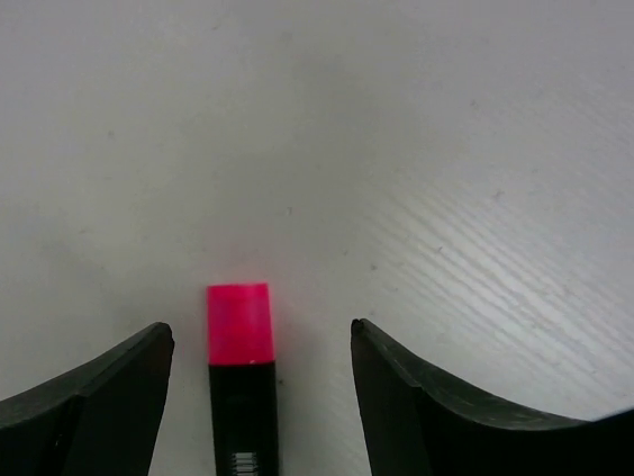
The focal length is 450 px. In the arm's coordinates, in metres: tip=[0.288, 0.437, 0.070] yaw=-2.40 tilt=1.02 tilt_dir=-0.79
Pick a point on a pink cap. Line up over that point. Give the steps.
Pink cap: pixel (237, 308)
Going straight down, the gripper lands at: (267, 331)
Error right in the picture ≈ -0.012 m
Error up in the picture ≈ 0.008 m
Picture right, in the arm's axes = (cos(yaw), sin(yaw)) = (cos(-2.40), sin(-2.40)) = (-0.737, -0.675)
Picture up, in the arm's axes = (-sin(yaw), cos(yaw)) = (0.675, -0.737)
Move = error right × picture right + error up × picture up = -0.012 × (-0.737, -0.675) + 0.008 × (0.675, -0.737) = (0.014, 0.002) m
Target = tip + move = (0.288, 0.437) + (0.014, 0.002) = (0.302, 0.439) m
Length of the move = √(0.014² + 0.002²) = 0.014 m
Lined up to begin with (within 0.02 m)? 0.014 < 0.02, so yes
